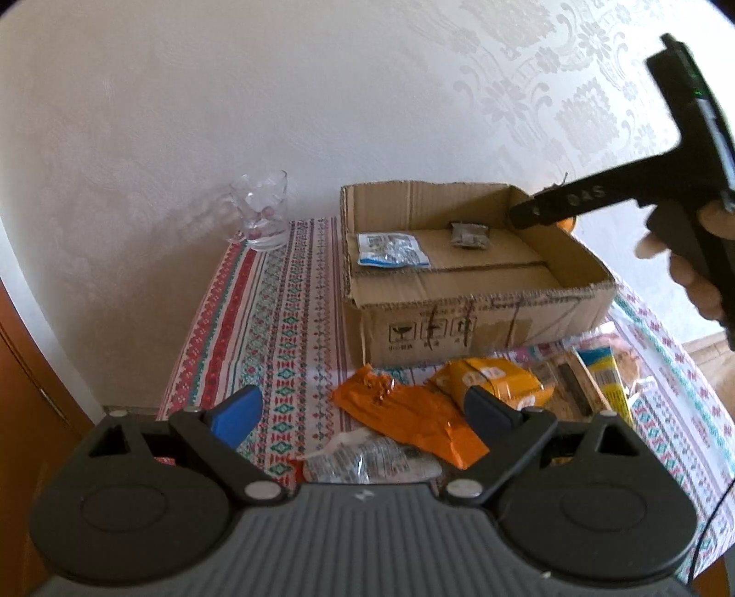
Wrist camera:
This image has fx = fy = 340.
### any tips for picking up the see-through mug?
grip it gently, it could break

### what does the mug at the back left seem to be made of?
clear glass

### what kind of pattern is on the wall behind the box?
a pale floral design

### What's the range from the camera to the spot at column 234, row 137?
The spot at column 234, row 137 sits about 42 centimetres away.

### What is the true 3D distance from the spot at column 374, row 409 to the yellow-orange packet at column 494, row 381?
Looks like 9 centimetres.

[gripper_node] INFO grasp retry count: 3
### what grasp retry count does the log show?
the log shows a grasp retry count of 3.

